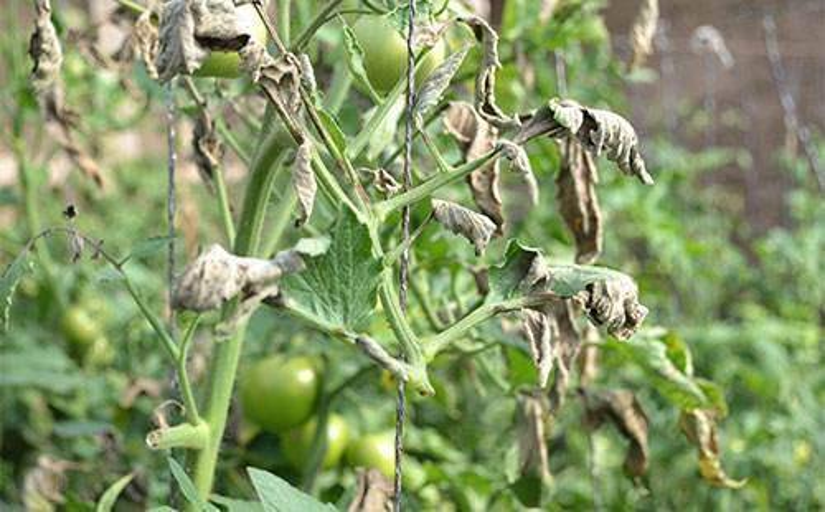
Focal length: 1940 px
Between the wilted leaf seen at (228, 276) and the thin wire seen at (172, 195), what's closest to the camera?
The wilted leaf is nearer the lens.
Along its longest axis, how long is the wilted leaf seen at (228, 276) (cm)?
It's 6.8 centimetres long.
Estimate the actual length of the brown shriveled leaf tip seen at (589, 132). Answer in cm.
It's 7.4 centimetres long.
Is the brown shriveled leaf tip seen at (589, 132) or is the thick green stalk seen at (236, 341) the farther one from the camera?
The more distant is the thick green stalk.
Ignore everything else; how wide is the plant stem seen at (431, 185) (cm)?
That'd be about 0.7 centimetres.
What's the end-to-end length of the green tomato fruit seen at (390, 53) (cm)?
Best guess, 5.5 centimetres.
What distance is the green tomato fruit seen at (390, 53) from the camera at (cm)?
Around 121.3 centimetres.
